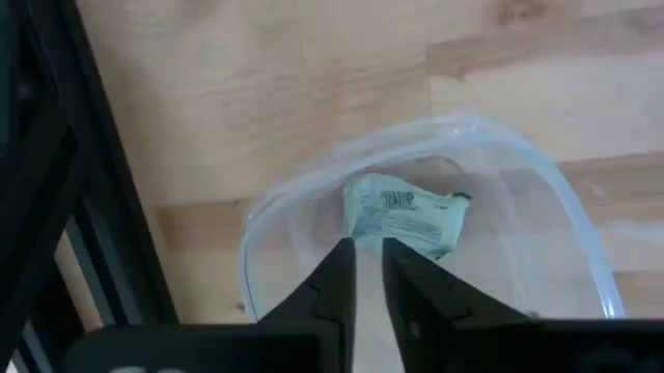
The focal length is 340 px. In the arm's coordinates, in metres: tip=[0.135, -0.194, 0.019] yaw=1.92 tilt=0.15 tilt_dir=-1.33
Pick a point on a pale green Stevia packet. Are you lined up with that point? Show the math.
Pale green Stevia packet: at (392, 208)
Where the gripper would land: (367, 236)
Error right in the picture ≈ 0.008 m
Error up in the picture ≈ 0.010 m
Picture right, in the arm's axes = (cos(yaw), sin(yaw)) = (cos(1.92), sin(1.92)) = (-0.342, 0.940)
Picture up, in the arm's axes = (-sin(yaw), cos(yaw)) = (-0.940, -0.342)
Move = error right × picture right + error up × picture up = 0.008 × (-0.342, 0.940) + 0.010 × (-0.940, -0.342) = (-0.012, 0.004) m
Goal = tip + move = (0.135, -0.194) + (-0.012, 0.004) = (0.123, -0.190) m
Length of the move = √((-0.012)² + 0.004²) = 0.013 m
Lined up (within 0.02 m)? 0.013 < 0.02, so yes
